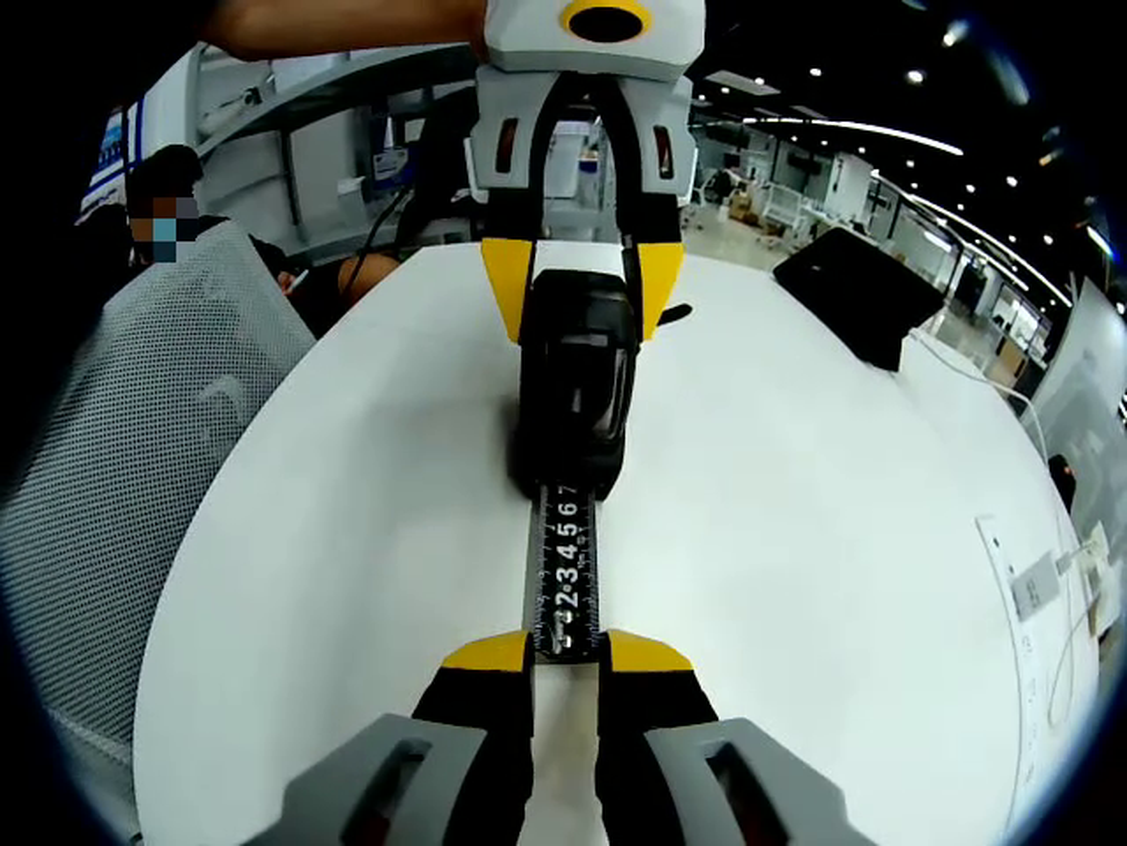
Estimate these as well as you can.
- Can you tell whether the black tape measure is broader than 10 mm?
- yes
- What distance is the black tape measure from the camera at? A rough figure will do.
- about 121 mm
